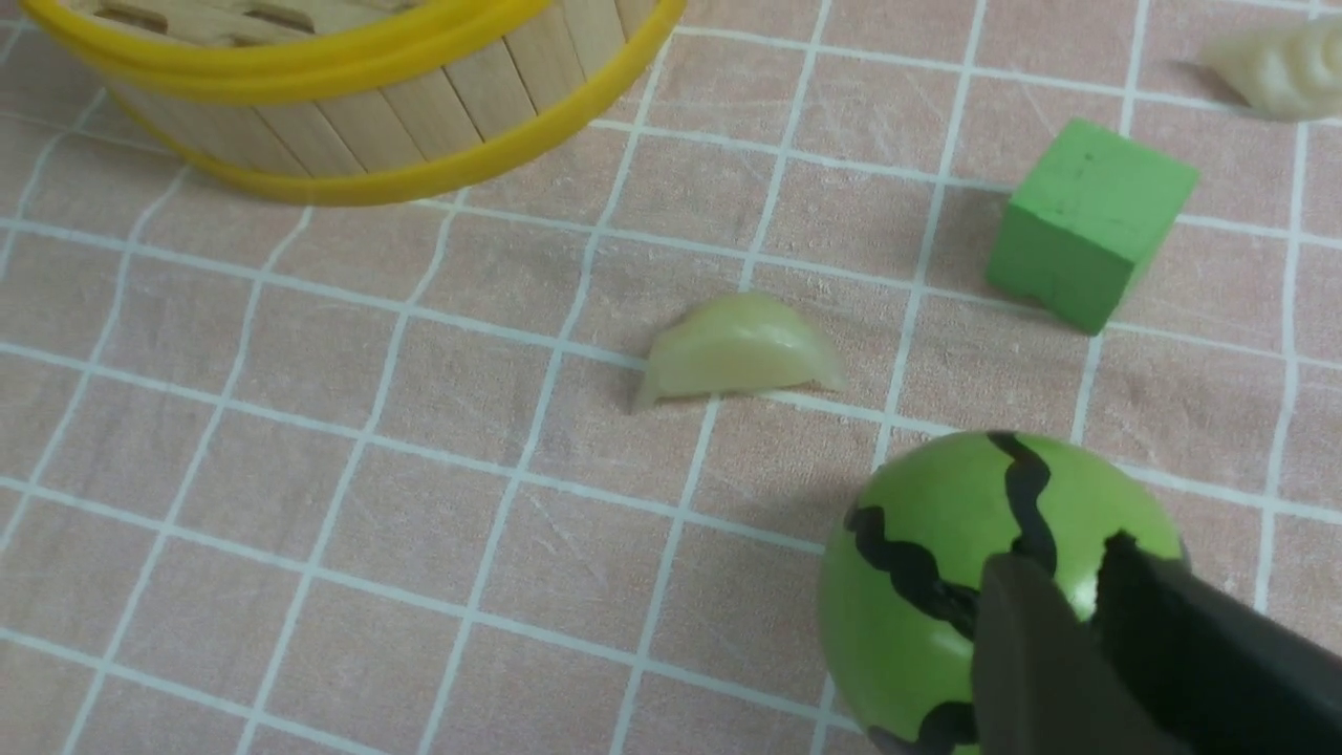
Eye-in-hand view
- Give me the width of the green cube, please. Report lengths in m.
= 0.04
